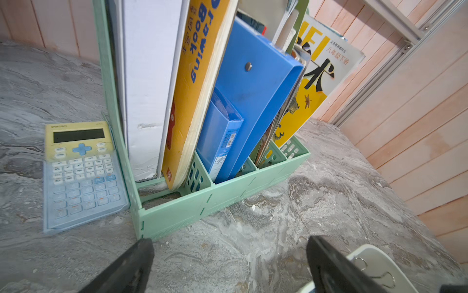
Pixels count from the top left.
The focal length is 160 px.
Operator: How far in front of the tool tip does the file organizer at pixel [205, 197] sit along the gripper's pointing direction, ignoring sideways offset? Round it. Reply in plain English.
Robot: Counting only the direction the gripper points, the file organizer at pixel [205, 197] is ahead of the jaw tips by 10 centimetres.
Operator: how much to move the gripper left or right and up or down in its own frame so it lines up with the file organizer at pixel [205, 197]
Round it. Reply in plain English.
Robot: The sideways and vertical offset from the gripper's axis to the file organizer at pixel [205, 197] is 3 centimetres to the left and 5 centimetres down.
